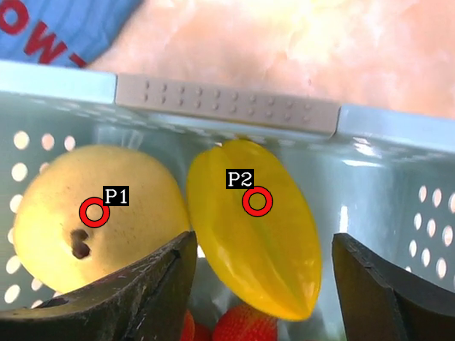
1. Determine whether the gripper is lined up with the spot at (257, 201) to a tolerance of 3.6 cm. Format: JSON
{"answer": true}
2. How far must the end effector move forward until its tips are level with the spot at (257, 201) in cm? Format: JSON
{"answer_cm": 1.0}
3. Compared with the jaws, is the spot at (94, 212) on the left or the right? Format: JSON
{"answer": "left"}
